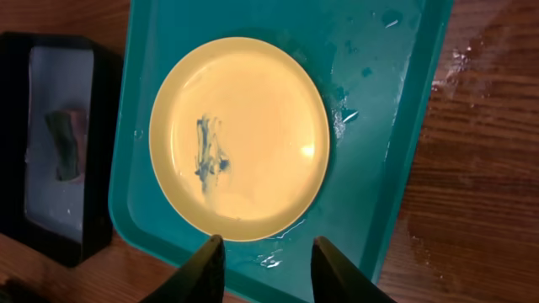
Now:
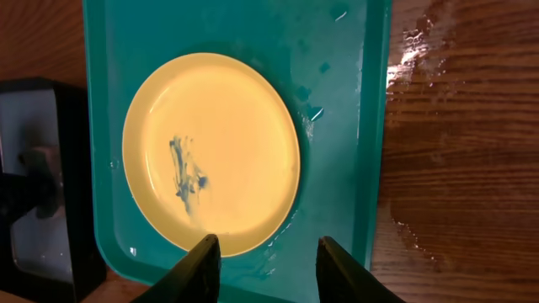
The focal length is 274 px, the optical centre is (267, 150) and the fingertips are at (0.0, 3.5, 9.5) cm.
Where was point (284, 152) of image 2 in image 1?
[312, 148]
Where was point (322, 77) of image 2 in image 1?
[362, 81]
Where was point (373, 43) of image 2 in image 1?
[421, 56]
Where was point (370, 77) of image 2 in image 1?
[413, 89]
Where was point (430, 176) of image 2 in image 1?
[455, 196]
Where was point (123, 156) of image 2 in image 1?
[149, 128]
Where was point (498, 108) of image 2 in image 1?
[536, 140]
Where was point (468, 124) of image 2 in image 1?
[503, 151]
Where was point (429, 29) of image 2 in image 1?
[481, 51]
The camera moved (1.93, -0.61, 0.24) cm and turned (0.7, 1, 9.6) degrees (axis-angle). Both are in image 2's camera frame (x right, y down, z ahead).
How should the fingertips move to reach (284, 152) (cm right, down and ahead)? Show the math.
Match in image 1: (312, 148)
Lens distortion: small
Without the rotation = (312, 148) rotated by (-0.7, -1, -9.6) degrees = (306, 144)
Shift in x = 306 - 284 = 22 px
Pixels from centre = 306 - 267 = 39 px
Depth = (focal length * move right - pixels from centre * move ahead) / shift = (274 * 1.93 - 39 * 0.24) / 22 = (528.82 - 9.36) / 22 = 519.46 / 22 = 23.6 cm
Right of the camera = (x - centre x) * depth / focal length = (284 - 267) * 23.6 / 274 = 1.5 cm
Down from the camera = (y - centre y) * depth / focal length = (152 - 150) * 23.6 / 274 = 0.2 cm
Offset = (right, down, depth) - fingertips = (1.5, 0.2, 23.6) - (0.0, 3.5, 9.5) = (1.5, -3.3, 14.1) cm
Would closing now pinch that exact spot? no
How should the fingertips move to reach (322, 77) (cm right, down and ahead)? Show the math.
Match in image 1: (362, 81)
Lens distortion: small
Without the rotation = (362, 81) rotated by (-0.7, -1, -9.6) degrees = (344, 71)
Shift in x = 344 - 322 = 22 px
Pixels from centre = 344 - 267 = 77 px
Depth = (focal length * move right - pixels from centre * move ahead) / shift = (274 * 1.93 - 77 * 0.24) / 22 = (528.82 - 18.48) / 22 = 510.34 / 22 = 23.2 cm
Right of the camera = (x - centre x) * depth / focal length = (322 - 267) * 23.2 / 274 = 4.7 cm
Down from the camera = (y - centre y) * depth / focal length = (77 - 150) * 23.2 / 274 = -6.2 cm
Offset = (right, down, depth) - fingertips = (4.7, -6.2, 23.2) - (0.0, 3.5, 9.5) = (4.7, -9.7, 13.7) cm
Would closing now pinch that exact spot? no
